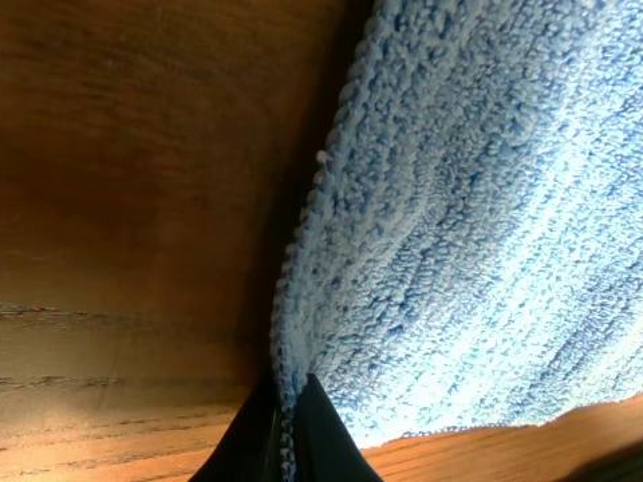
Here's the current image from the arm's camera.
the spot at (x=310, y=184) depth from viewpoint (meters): 0.076
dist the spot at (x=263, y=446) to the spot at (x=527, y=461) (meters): 0.200
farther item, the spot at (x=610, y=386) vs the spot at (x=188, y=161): spot at (x=610, y=386)
